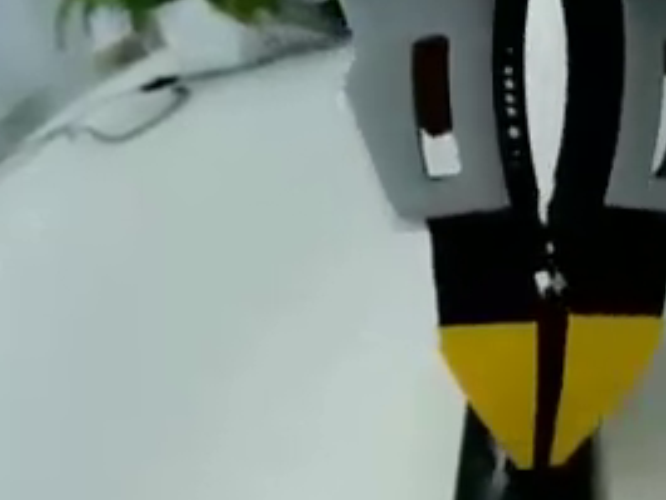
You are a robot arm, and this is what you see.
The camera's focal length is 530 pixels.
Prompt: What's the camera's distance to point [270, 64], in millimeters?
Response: 672 mm

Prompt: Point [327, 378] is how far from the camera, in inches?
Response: 7.6 in

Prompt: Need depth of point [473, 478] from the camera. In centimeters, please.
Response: 12.9 cm

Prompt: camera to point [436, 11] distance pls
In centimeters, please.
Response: 8.6 cm

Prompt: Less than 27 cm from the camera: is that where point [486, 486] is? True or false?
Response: true

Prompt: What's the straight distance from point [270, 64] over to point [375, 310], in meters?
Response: 0.540 m

